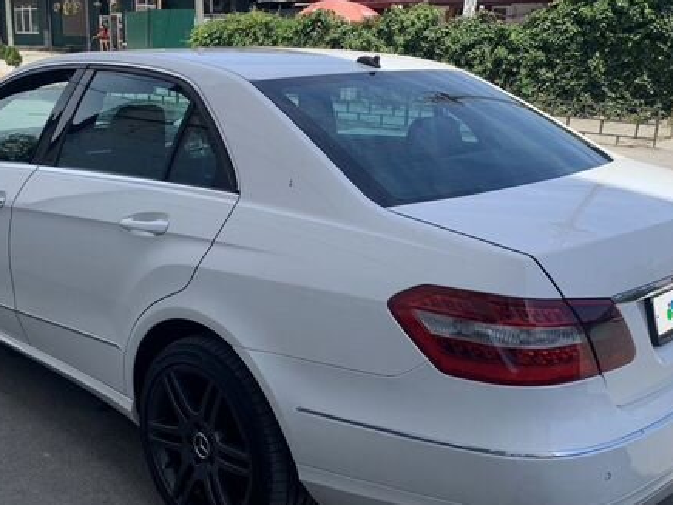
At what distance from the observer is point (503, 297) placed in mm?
2295

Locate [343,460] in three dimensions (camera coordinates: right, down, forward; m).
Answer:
(0.02, 0.58, 2.54)

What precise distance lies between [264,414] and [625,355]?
104 centimetres

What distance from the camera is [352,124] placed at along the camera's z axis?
3.08m

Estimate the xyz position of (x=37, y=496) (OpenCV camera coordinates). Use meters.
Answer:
(-1.12, 0.92, 3.32)

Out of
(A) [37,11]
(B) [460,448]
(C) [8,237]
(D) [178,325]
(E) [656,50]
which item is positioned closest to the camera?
(B) [460,448]

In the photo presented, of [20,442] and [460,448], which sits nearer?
[460,448]

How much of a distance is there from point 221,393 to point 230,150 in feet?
2.61

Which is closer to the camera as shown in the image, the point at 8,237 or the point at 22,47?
the point at 8,237

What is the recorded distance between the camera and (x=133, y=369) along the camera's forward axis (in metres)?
3.18

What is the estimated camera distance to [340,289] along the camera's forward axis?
2.50 m

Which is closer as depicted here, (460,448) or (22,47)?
(460,448)

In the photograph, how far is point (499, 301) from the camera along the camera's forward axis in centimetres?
230

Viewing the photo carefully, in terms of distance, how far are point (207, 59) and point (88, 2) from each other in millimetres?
45476

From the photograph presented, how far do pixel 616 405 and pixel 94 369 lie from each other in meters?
1.93

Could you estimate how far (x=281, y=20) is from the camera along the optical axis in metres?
19.8

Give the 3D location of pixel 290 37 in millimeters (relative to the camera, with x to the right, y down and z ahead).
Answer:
(-994, -4676, 19412)

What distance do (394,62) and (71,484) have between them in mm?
2142

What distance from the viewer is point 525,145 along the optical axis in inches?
134

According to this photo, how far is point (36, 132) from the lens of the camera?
3.83 metres

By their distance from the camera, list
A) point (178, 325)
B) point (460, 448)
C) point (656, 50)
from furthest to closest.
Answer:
point (656, 50)
point (178, 325)
point (460, 448)

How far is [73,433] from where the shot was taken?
3850 millimetres

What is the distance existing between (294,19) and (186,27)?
1470cm
